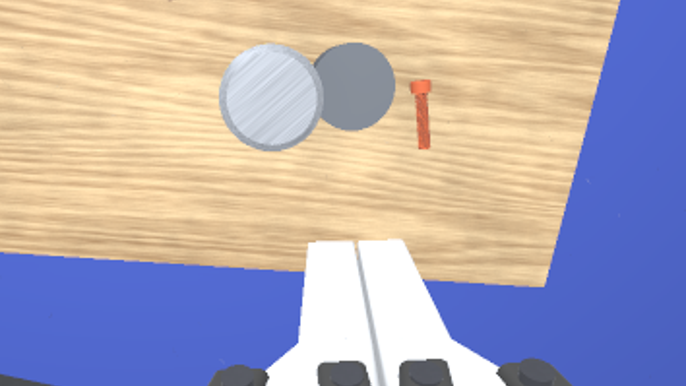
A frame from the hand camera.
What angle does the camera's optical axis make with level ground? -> 73 deg.
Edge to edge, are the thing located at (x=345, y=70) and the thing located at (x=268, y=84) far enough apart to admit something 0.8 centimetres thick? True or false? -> False.
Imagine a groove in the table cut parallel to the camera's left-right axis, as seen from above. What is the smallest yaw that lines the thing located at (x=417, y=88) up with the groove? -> 83 deg.
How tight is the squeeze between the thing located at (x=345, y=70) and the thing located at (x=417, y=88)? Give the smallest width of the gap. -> 1.7 centimetres.
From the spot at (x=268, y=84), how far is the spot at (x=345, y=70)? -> 12.3 centimetres.
